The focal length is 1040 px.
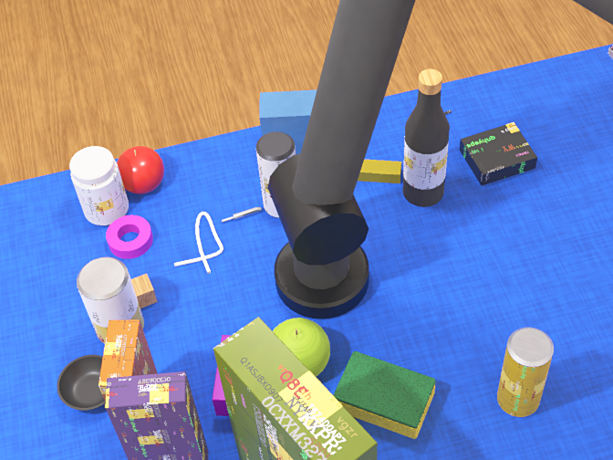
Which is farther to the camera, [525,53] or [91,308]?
[525,53]

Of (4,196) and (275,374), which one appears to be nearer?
(275,374)

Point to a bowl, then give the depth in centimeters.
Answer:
[81,383], 135.3 centimeters

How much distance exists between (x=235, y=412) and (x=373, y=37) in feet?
1.427

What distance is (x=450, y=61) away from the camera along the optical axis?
2814mm

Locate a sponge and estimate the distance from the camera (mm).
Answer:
(385, 394), 1287 mm

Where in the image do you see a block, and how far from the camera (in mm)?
(380, 172), 1522 mm

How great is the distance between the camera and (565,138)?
5.155 ft

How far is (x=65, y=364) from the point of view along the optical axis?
54.20 inches

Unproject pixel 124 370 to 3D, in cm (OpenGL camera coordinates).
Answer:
(-20.5, -15.8, -117.2)

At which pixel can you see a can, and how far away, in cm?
(108, 294), 129.4 cm

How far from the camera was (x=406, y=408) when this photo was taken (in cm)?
127.5

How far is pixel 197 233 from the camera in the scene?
149.1 centimetres

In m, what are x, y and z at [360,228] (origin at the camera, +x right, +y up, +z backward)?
(0.067, 0.002, -1.278)

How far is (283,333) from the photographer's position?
130.4 cm

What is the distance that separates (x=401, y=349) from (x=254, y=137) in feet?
1.425

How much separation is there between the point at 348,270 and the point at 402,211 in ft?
0.502

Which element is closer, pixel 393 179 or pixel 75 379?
pixel 75 379

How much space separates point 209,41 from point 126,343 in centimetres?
184.2

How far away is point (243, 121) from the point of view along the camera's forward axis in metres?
2.720

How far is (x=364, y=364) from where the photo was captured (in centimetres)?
131.4
